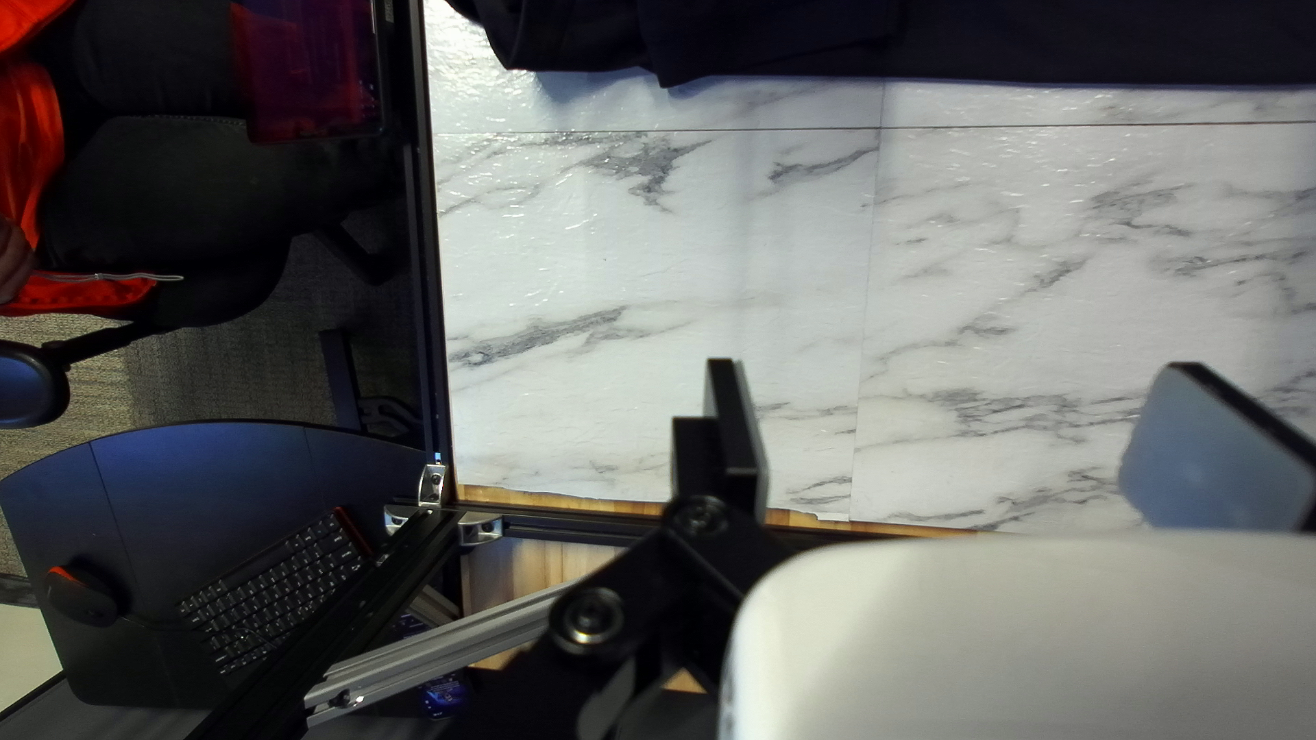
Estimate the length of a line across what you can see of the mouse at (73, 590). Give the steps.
Real size ≈ 10.2 cm
Edge pixels: (46, 573), (117, 619)
Apparent size = √((117 − 46)² + (619 − 573)²) = 85 px
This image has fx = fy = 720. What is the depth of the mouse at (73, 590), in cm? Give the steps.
Distance = focal length × real size ÷ apparent size = 720 × 10.2 ÷ 85 = 86.4 cm
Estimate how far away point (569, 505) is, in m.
0.569
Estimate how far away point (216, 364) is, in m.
1.586
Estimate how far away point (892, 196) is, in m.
0.471
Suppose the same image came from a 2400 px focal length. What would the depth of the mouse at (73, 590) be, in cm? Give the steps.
Distance = focal length × real size ÷ apparent size = 2400 × 10.2 ÷ 85 = 288.0 cm
